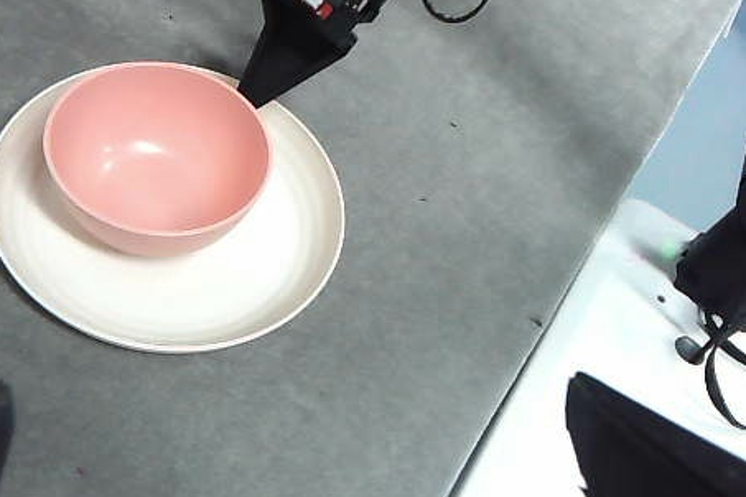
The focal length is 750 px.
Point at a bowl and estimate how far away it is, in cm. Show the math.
Pixel: (157, 150)
Opposite edges: (108, 66), (210, 241)
Span in the image = √((210 − 108)² + (241 − 66)²) = 203 px
Physical span ≈ 11.6 cm
Distance from the camera = focal length × physical span ÷ span in the image = 750 × 11.6 ÷ 203 = 42.9 cm
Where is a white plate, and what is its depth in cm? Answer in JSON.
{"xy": [223, 295], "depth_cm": 41.6}
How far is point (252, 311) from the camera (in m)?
0.412
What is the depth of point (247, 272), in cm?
42.9
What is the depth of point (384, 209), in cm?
49.1
